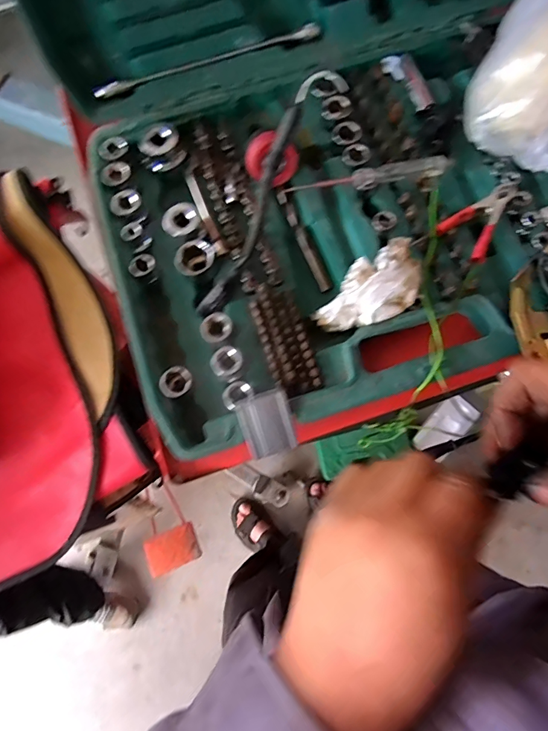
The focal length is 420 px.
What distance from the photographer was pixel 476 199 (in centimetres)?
38.6

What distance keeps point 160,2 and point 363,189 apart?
24.0 centimetres

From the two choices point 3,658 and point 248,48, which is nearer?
point 248,48

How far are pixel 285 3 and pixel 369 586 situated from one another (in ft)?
1.61

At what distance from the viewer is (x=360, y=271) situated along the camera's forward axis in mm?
328

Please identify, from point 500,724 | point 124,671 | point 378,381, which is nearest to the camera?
point 500,724

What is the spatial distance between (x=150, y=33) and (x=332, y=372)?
1.136 feet

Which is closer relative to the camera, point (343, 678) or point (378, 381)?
point (343, 678)

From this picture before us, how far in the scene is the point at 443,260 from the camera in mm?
373

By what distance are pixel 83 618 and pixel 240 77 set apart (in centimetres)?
129.0

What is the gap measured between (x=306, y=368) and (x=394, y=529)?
17.5 centimetres

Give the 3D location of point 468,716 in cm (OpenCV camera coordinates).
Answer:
(8.4, 15.1, 18.0)

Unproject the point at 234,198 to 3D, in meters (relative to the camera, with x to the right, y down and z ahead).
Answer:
(-0.038, -0.159, 0.397)

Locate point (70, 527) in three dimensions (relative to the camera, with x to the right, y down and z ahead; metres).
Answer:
(-0.179, 0.142, 0.369)

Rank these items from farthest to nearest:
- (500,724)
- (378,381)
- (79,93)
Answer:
(79,93), (378,381), (500,724)

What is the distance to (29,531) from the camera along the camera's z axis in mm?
369

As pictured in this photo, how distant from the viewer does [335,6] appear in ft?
1.29

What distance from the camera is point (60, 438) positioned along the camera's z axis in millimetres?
363

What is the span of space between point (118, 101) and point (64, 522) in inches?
15.38

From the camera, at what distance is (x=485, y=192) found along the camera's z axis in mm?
384

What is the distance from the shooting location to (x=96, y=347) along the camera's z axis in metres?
0.36

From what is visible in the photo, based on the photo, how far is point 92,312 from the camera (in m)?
0.36

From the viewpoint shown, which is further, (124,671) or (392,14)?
(124,671)
